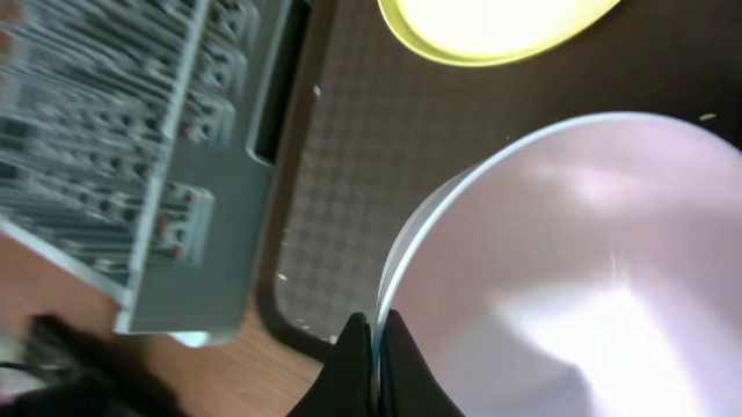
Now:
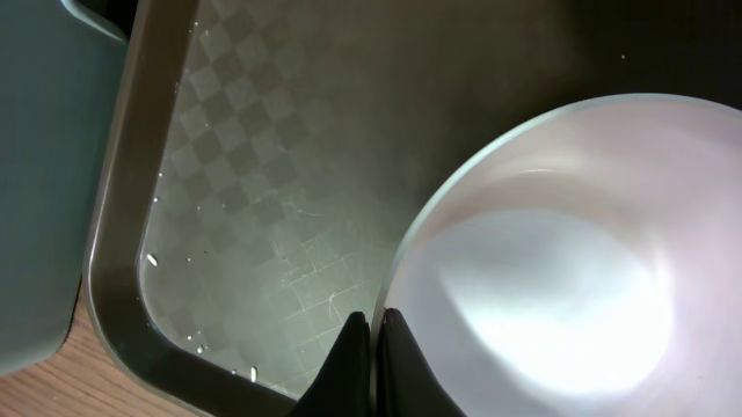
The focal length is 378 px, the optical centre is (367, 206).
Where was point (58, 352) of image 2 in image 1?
[234, 338]
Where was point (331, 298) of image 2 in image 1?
[373, 288]
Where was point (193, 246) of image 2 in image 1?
[302, 267]
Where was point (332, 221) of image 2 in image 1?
[371, 244]
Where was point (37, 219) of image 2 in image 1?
[232, 255]
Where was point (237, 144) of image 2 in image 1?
[323, 209]
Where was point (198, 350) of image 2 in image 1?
[304, 327]
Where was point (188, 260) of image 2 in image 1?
[300, 275]
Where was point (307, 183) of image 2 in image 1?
[358, 225]
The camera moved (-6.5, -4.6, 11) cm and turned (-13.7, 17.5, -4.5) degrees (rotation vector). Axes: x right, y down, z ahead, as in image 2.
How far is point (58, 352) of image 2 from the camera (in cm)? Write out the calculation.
Same point in image 1: (234, 338)
Lens distortion: small
With the camera's turn undone = (234, 338) rotated by (13.7, -17.5, 4.5) degrees = (87, 239)
Disparity in y = 239 - 352 = -113 px
Pixels from centre = 239 - 206 = 33 px
Depth = (focal length * move down - pixels from centre * move ahead) / disparity = (378 * (-4.6) - 33 * 11) / (-113) = (-1738.8 - 363) / (-113) = -2101.8 / (-113) = 18.6 cm
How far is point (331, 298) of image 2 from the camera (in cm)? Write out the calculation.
Same point in image 1: (373, 288)
Lens distortion: small
With the camera's turn undone = (373, 288) rotated by (13.7, -17.5, 4.5) degrees = (252, 193)
Disparity in y = 193 - 298 = -105 px
Pixels from centre = 193 - 206 = -13 px
Depth = (focal length * move down - pixels from centre * move ahead) / disparity = (378 * (-4.6) - (-13) * 11) / (-105) = (-1738.8 - (-143)) / (-105) = -1595.8 / (-105) = 15.2 cm
